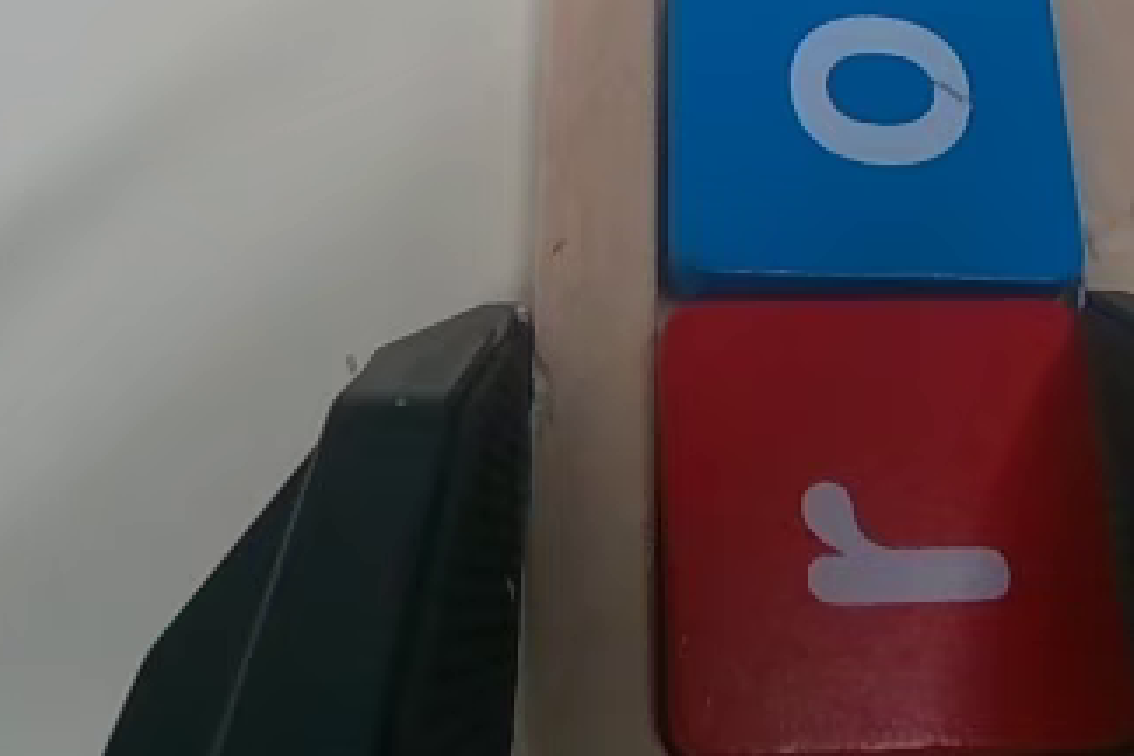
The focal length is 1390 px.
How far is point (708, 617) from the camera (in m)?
0.089
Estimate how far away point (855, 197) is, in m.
0.102
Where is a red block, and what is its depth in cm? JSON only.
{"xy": [887, 579], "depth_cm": 9.1}
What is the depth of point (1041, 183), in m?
0.103
